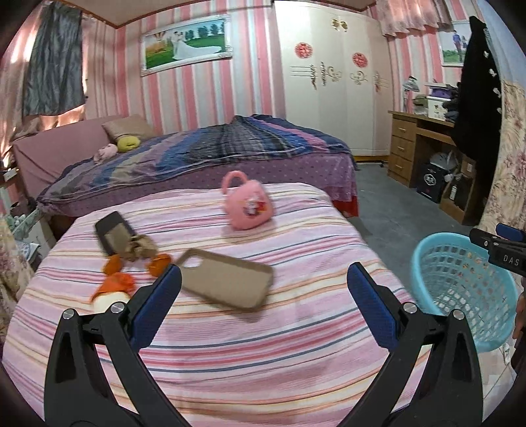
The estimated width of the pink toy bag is 7.4 cm.
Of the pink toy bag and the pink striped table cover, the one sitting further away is the pink toy bag.
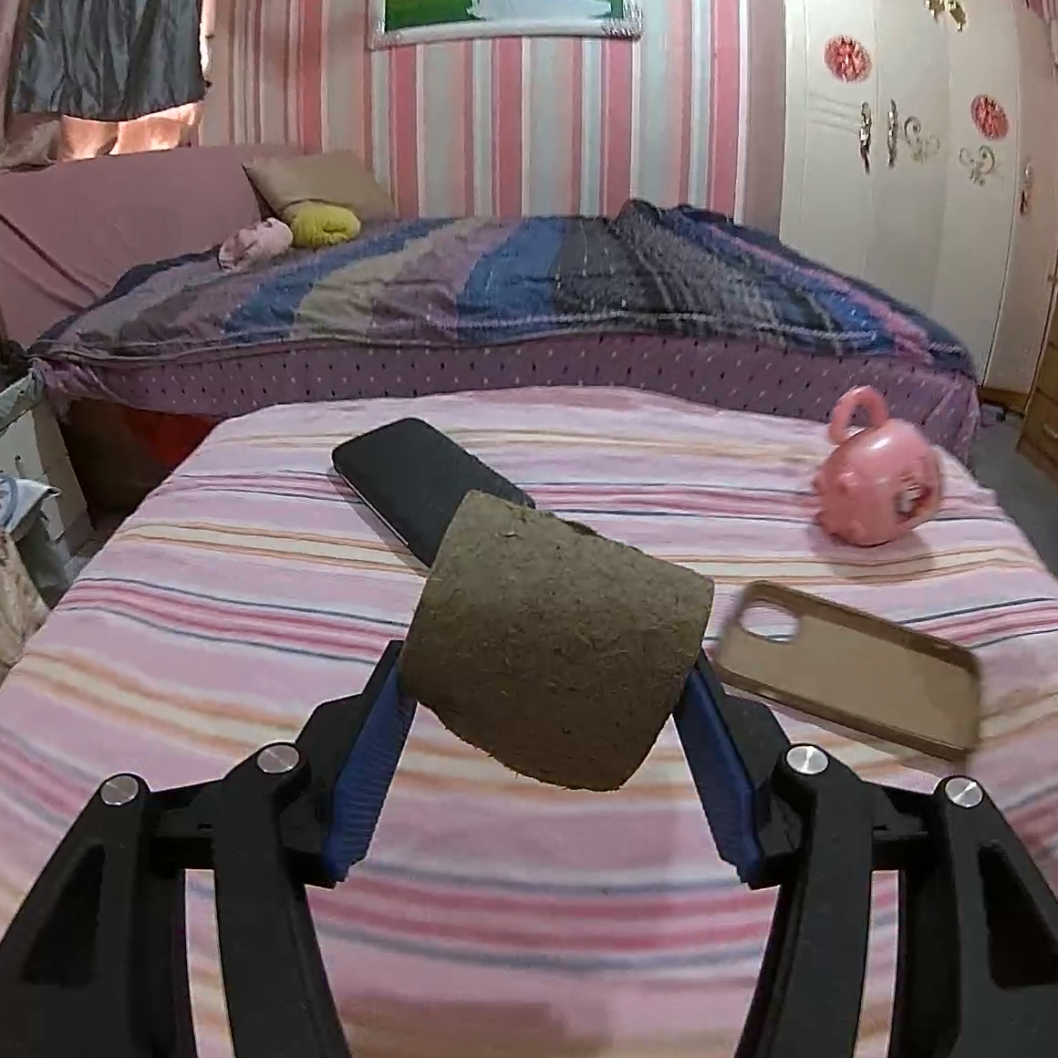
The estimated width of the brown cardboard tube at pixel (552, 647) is 5.3 cm.
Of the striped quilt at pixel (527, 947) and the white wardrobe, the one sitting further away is the white wardrobe.
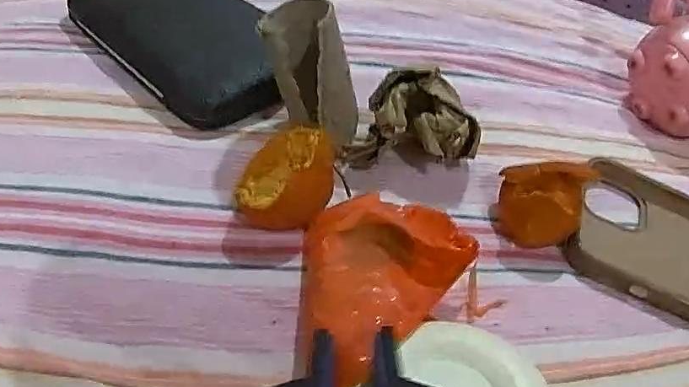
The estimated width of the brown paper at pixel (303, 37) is 2.9 cm.
